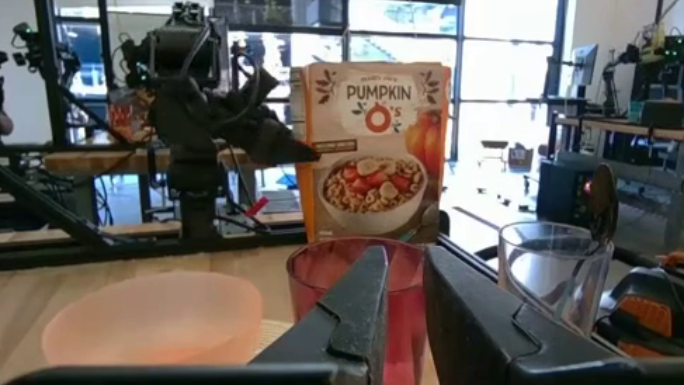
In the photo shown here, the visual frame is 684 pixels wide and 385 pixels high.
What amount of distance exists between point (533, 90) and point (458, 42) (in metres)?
0.980

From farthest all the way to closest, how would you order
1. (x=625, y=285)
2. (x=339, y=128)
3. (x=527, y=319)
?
(x=625, y=285) → (x=339, y=128) → (x=527, y=319)

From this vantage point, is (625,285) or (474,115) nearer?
(625,285)

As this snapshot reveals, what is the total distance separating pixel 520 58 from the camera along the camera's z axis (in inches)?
188.31

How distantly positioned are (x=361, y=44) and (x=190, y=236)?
13.744 ft

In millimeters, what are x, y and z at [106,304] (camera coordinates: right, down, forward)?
(-203, 96, 406)

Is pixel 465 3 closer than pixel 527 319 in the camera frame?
No

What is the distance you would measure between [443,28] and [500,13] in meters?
0.632

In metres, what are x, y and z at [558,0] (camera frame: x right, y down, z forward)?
(2.270, -2.011, 4.735)

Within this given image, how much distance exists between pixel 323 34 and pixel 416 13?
3.214 feet

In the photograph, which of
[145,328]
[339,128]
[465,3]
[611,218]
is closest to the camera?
[611,218]

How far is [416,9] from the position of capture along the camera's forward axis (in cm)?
457.0

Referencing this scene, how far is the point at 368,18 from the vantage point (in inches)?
177.74

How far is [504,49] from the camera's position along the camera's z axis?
15.557 feet

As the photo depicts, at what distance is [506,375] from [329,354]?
0.079 ft

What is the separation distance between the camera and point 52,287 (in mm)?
523

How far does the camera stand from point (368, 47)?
457.8cm

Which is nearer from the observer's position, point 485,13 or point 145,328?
point 145,328

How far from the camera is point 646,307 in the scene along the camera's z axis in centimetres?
129.5

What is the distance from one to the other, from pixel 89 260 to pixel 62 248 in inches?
2.32

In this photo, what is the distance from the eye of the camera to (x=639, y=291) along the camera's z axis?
1.332 metres

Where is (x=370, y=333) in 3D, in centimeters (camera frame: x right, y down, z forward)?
(0.4, 2.0, 6.6)

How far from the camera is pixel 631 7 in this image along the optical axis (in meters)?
4.340
